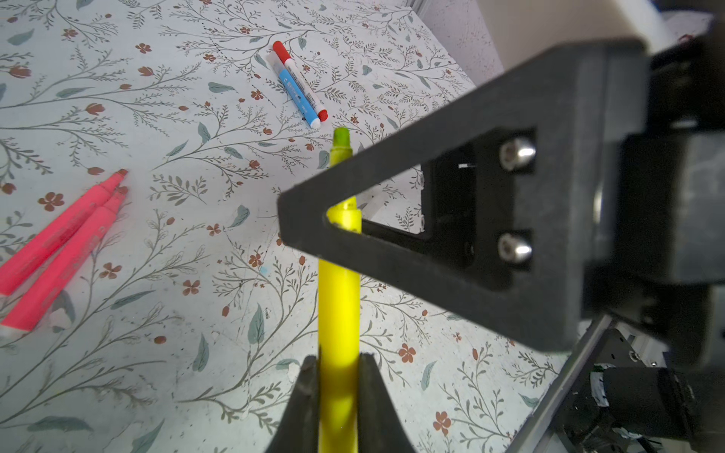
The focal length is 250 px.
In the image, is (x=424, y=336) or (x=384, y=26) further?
(x=384, y=26)

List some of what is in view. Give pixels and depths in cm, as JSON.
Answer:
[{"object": "white pen", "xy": [301, 81], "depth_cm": 36.5}, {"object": "yellow pen", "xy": [339, 298], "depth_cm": 8.5}]

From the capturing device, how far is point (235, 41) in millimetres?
379

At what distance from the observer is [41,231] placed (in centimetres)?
20.6

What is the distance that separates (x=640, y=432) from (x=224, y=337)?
450mm

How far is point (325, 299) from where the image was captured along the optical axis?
86mm

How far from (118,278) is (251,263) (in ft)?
0.339

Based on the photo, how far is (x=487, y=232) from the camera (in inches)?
2.70

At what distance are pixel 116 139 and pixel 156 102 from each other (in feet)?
0.205

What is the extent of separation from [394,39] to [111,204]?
1.881ft

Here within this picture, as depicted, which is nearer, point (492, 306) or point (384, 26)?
point (492, 306)

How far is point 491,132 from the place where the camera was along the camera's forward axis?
0.206 ft

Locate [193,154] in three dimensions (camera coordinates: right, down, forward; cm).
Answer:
(-16.1, -7.1, 27.9)

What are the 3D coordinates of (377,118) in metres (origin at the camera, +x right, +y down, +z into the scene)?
(0.058, -0.160, 0.410)

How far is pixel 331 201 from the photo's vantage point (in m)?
0.074

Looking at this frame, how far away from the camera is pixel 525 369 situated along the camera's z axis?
11.78 inches

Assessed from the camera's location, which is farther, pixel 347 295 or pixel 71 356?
pixel 71 356

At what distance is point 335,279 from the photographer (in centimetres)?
8.4
